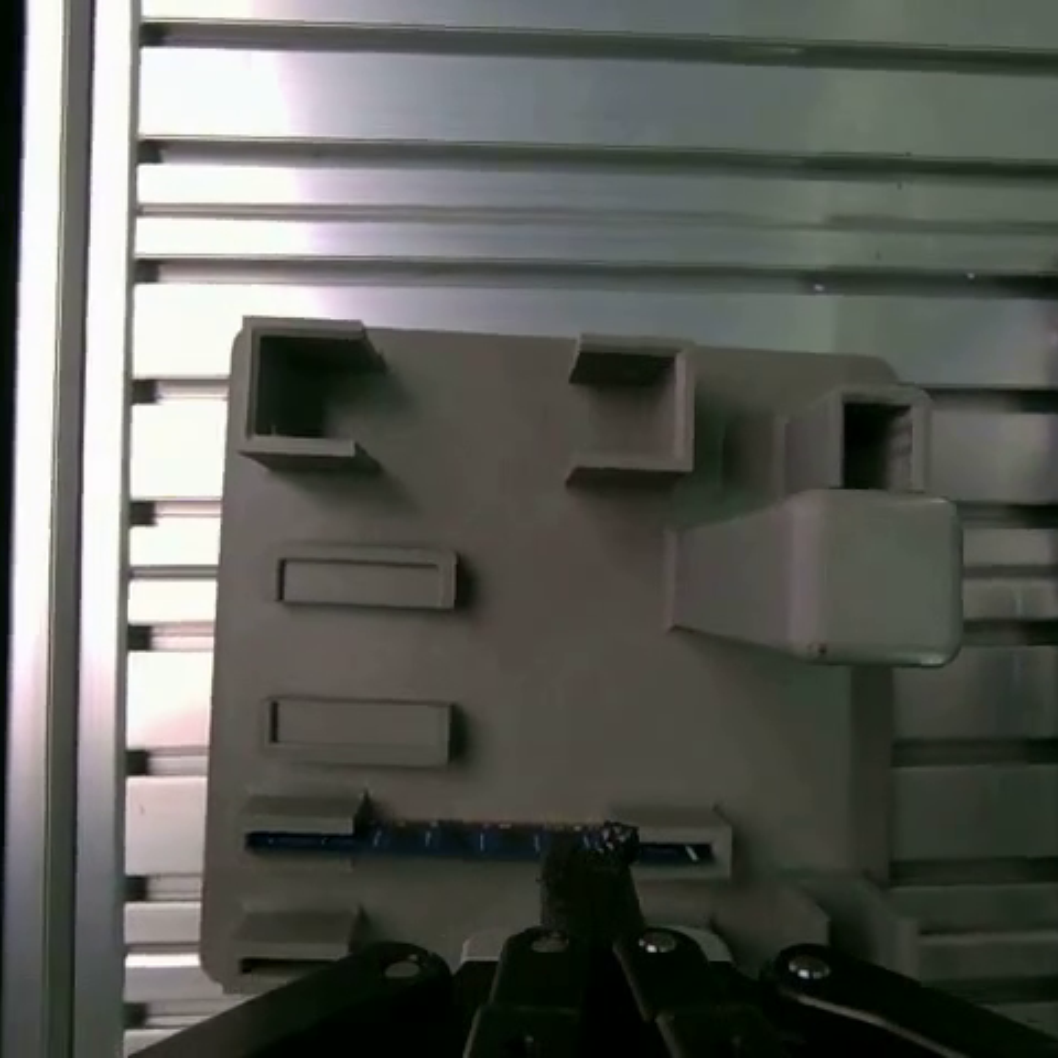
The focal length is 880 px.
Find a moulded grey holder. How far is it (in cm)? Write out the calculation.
Position in the image: (457, 682)
Edge pixels: (217, 652), (886, 689)
Apparent size = √((886 - 217)² + (689 - 652)²) = 670 px
Actual size ≈ 21.4 cm
Distance = focal length × actual size / apparent size = 880 × 21.4 / 670 = 28.1 cm
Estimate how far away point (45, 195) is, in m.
0.280
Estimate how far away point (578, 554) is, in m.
0.278
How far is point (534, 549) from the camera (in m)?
0.277
